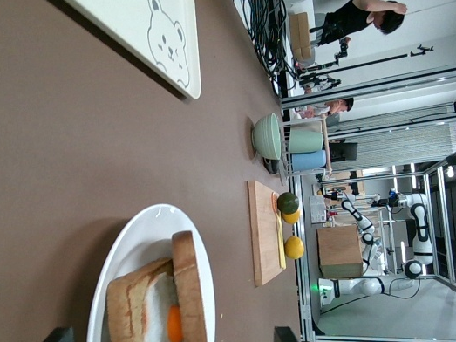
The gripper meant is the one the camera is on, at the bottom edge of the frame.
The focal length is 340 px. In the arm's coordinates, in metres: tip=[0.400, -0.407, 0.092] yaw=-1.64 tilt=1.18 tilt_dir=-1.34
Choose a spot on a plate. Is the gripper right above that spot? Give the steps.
Plate: at (143, 242)
Going straight down, the gripper lands at: (22, 323)
Error right in the image: about 0.111 m
Error up in the image: about 0.057 m
Image right, in the arm's axes = (cos(yaw), sin(yaw)) = (cos(-1.64), sin(-1.64)) = (-0.069, -0.998)
Image up, in the arm's axes = (-sin(yaw), cos(yaw)) = (0.998, -0.069)
Move = error right * image right + error up * image up = 0.111 * (-0.069, -0.998) + 0.057 * (0.998, -0.069) = (0.049, -0.115) m
New position = tip + move = (0.400, -0.407) + (0.049, -0.115) = (0.449, -0.522) m
Distance to move = sqrt(0.049^2 + (-0.115)^2) = 0.125 m
Lined up (within 0.02 m)? 0.125 >= 0.02, so no
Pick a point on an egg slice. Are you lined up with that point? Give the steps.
Egg slice: at (160, 311)
Going straight down, the gripper lands at: (22, 323)
Error right in the image: about 0.106 m
Error up in the image: about -0.004 m
Image right, in the arm's axes = (cos(yaw), sin(yaw)) = (cos(-1.64), sin(-1.64)) = (-0.069, -0.998)
Image up, in the arm's axes = (-sin(yaw), cos(yaw)) = (0.998, -0.069)
Move = error right * image right + error up * image up = 0.106 * (-0.069, -0.998) + (-0.004) * (0.998, -0.069) = (-0.011, -0.106) m
New position = tip + move = (0.400, -0.407) + (-0.011, -0.106) = (0.389, -0.513) m
Distance to move = sqrt((-0.011)^2 + (-0.106)^2) = 0.107 m
Lined up (within 0.02 m)? 0.107 >= 0.02, so no
